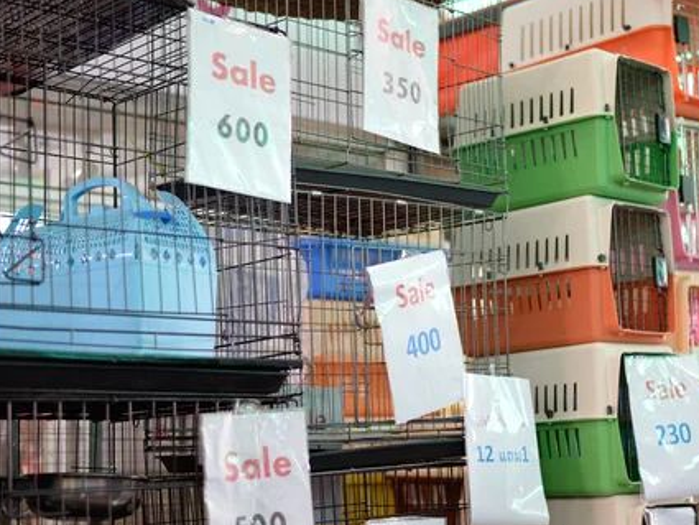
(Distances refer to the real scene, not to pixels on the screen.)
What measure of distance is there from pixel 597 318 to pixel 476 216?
37 centimetres

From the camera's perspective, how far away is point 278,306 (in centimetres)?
259

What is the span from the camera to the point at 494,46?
416 centimetres

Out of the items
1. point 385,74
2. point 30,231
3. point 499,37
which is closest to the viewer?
point 30,231

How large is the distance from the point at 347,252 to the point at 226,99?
0.72 m

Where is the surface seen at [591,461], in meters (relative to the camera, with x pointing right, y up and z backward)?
(0.56, -0.46, -3.03)

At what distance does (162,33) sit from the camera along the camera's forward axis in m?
2.53

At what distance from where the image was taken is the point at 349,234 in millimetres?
3047

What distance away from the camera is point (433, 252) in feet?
8.86

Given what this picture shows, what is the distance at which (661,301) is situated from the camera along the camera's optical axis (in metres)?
3.27

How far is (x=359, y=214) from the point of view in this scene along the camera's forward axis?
2812 mm

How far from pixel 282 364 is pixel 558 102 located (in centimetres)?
124

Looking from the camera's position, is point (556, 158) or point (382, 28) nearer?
point (382, 28)

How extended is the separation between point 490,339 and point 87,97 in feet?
3.83

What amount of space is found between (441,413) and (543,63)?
1.00 meters

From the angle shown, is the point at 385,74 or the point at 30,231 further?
the point at 385,74

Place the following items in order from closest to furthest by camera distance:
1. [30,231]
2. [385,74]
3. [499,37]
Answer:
[30,231], [385,74], [499,37]

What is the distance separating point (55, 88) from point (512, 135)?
121 cm

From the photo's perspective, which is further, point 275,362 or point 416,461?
point 416,461

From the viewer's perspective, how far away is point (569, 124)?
315 cm

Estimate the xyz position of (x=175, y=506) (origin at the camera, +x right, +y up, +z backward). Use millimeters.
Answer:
(-351, -491, -2680)

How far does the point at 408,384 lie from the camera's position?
262cm

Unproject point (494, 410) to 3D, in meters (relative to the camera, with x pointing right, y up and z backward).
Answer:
(0.31, -0.32, -2.82)
